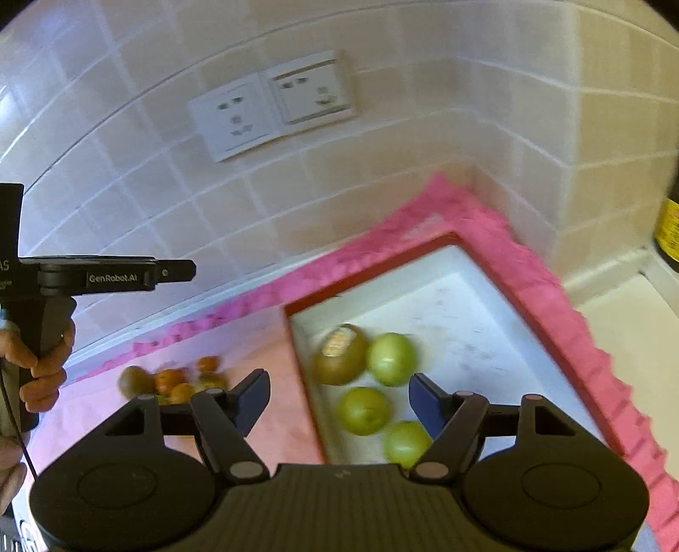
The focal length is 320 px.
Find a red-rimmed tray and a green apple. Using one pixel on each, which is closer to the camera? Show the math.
Red-rimmed tray: at (551, 339), depth ≈ 22.7 cm
Green apple: at (390, 359), depth ≈ 29.4 cm
Compare the depths: 22.7 < 29.4
Closer to the camera: red-rimmed tray
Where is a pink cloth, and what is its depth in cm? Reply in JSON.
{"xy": [276, 416], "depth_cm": 32.9}
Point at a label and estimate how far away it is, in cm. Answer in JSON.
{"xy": [337, 342], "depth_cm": 31.4}
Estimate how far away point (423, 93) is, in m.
0.325
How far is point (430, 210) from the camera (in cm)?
43.0
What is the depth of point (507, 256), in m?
0.326
